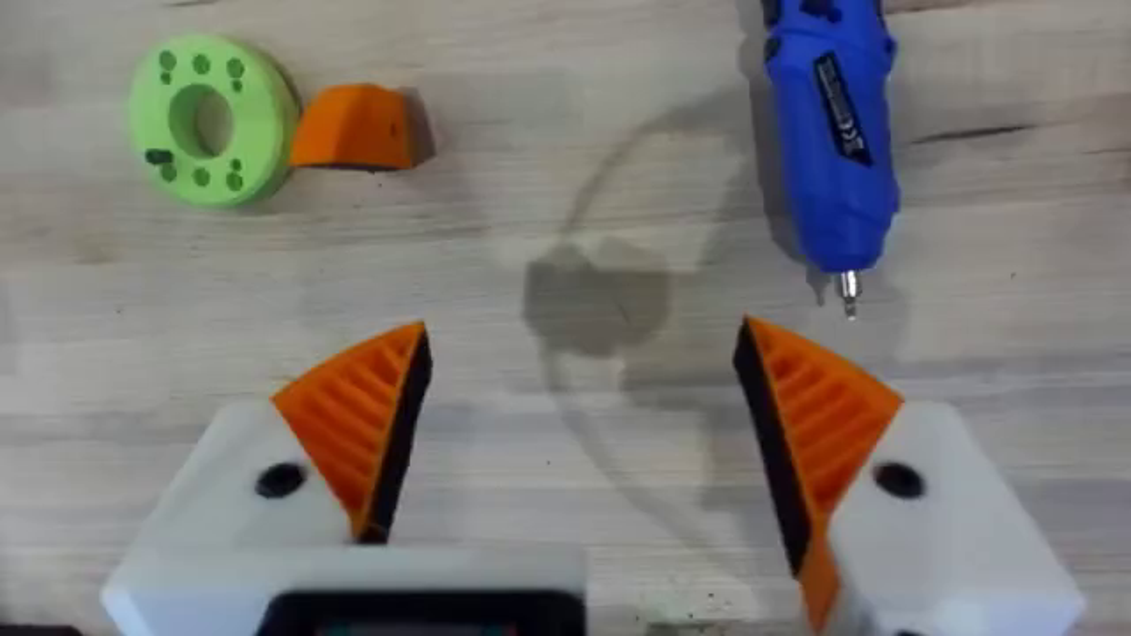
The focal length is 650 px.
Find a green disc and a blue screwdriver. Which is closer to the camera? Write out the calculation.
Green disc: pixel (198, 68), depth ≈ 33.9 cm
Blue screwdriver: pixel (831, 45), depth ≈ 27.3 cm
Compare the depths: 27.3 < 33.9
Answer: blue screwdriver
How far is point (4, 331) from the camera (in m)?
0.404
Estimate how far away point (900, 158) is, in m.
0.314
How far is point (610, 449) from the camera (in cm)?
36.3
